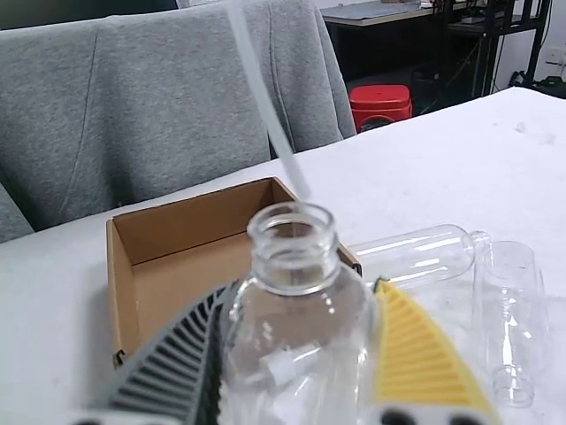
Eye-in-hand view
Report the depth value at the open cardboard box at (x=169, y=243). In metres, please.
It's roughly 0.374m from the lens.
Report the depth value at the point at (x=214, y=203). In metres, please.
It's roughly 0.375m from the lens.
Report the depth value at the point at (x=119, y=97). In metres, please.
It's roughly 0.469m from the lens.
Report the depth value at the point at (x=167, y=65). In metres, please.
It's roughly 0.475m from the lens.
Report the depth value at the point at (x=141, y=99). In metres, please.
It's roughly 0.475m from the lens.
Report the depth value at the point at (x=146, y=193). In metres, please.
It's roughly 0.518m from the lens.
